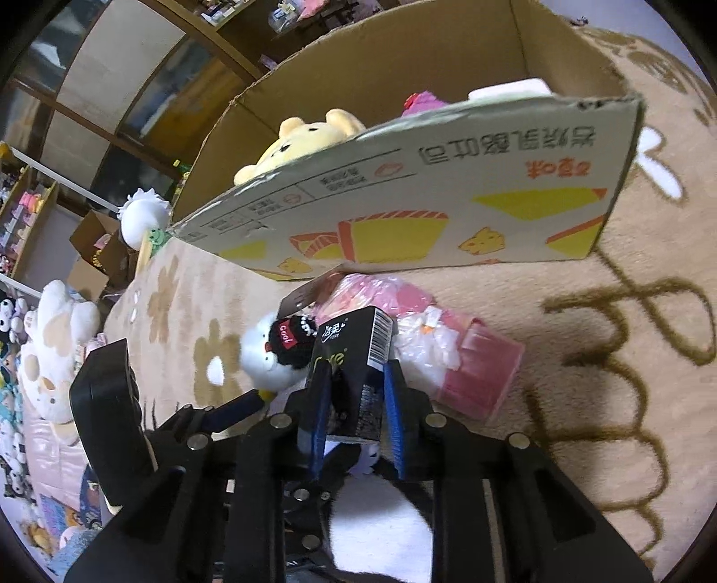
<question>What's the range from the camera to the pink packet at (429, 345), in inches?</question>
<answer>5.2in</answer>
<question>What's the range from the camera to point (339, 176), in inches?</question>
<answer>3.5in</answer>
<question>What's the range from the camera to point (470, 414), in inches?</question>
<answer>4.6in</answer>
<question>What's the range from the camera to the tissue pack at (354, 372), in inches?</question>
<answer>4.5in</answer>
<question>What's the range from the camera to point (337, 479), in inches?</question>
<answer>4.7in</answer>
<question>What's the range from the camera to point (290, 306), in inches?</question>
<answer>7.2in</answer>
